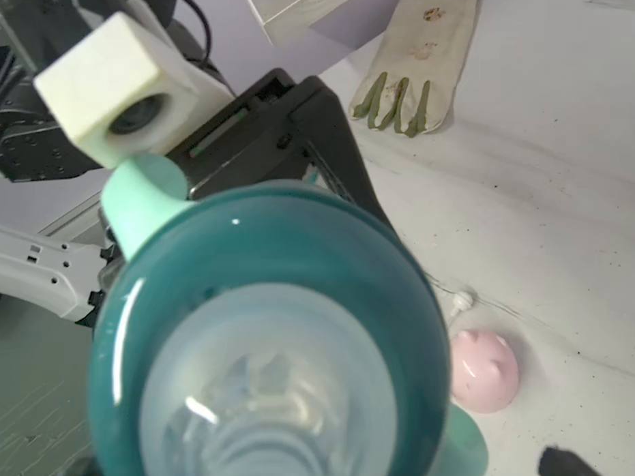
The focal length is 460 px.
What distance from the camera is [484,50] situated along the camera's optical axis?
620 mm

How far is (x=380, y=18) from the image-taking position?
0.731 meters

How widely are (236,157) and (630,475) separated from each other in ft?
1.303

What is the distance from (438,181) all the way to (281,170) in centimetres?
39.8

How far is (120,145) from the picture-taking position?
13.2cm

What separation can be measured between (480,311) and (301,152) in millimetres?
342

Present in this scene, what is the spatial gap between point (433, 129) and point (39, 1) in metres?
0.521

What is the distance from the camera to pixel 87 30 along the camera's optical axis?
0.380ft

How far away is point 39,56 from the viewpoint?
11.6 cm

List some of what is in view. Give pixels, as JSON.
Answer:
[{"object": "stiff teal collar", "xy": [372, 300]}]

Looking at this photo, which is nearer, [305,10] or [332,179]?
[332,179]

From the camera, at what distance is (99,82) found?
115mm

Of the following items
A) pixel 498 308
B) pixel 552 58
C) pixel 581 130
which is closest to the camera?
pixel 498 308

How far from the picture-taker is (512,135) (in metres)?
0.545

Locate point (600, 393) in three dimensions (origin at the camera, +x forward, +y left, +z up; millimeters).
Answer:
(403, -245, -125)

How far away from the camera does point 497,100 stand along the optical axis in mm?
576

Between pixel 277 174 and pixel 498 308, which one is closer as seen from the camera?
pixel 277 174

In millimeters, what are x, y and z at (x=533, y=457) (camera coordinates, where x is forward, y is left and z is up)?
(401, -186, -175)
